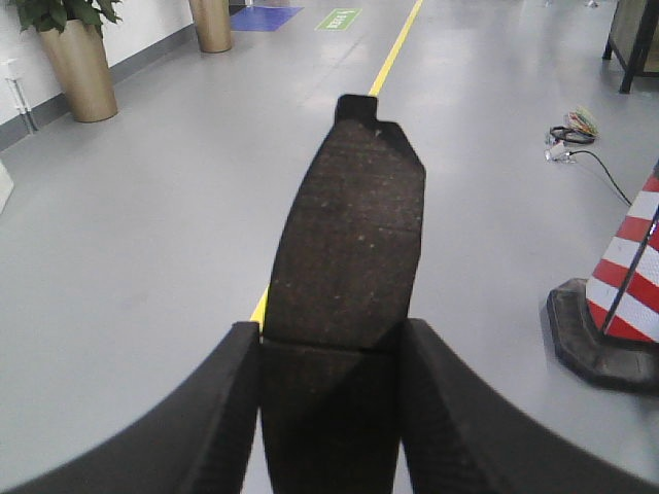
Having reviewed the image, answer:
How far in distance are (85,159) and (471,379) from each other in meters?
2.712

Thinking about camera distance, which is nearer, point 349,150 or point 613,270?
point 349,150

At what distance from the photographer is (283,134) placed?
2615mm

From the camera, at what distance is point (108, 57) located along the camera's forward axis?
327.1cm

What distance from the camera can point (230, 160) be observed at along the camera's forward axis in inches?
94.83

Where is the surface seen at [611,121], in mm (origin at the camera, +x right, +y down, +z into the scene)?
(1416, -545, 2566)

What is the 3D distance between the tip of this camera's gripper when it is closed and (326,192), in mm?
40

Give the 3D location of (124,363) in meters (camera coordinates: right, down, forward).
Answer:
(-0.565, 0.370, 1.423)

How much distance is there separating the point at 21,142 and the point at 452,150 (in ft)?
7.237

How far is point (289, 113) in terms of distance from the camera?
283.7 centimetres

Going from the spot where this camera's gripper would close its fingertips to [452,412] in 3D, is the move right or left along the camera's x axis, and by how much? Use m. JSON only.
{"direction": "right", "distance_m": 0.020}

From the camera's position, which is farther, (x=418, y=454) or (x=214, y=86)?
(x=214, y=86)

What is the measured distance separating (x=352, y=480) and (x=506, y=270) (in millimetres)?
1659

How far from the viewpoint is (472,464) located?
69mm

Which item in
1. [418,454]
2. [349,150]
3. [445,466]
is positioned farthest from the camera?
[349,150]

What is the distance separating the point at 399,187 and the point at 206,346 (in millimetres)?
1419

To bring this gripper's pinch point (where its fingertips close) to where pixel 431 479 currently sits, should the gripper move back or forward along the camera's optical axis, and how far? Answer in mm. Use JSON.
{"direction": "back", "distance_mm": 29}

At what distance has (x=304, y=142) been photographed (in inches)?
99.44

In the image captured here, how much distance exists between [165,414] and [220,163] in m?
2.375

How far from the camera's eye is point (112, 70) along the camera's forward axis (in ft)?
10.892

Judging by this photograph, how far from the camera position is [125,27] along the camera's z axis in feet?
11.126

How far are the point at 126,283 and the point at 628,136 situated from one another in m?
2.306

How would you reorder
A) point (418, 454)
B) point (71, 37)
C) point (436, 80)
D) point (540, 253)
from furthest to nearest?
point (436, 80)
point (71, 37)
point (540, 253)
point (418, 454)

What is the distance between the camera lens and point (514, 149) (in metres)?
2.370

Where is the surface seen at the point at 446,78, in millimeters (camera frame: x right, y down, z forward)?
(732, -940, 3158)

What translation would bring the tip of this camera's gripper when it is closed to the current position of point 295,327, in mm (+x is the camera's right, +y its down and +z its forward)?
(-8, -7, 1)

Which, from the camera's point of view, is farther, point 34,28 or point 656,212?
point 34,28
